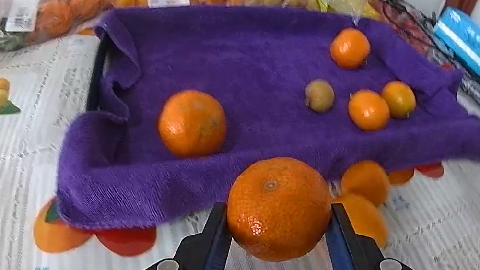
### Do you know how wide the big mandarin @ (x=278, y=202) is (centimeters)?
3.8 cm.

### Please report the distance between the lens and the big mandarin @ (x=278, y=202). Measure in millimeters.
100 mm.

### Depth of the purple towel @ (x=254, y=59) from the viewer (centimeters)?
28.4 cm.

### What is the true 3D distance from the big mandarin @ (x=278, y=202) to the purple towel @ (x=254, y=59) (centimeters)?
21.0 cm.

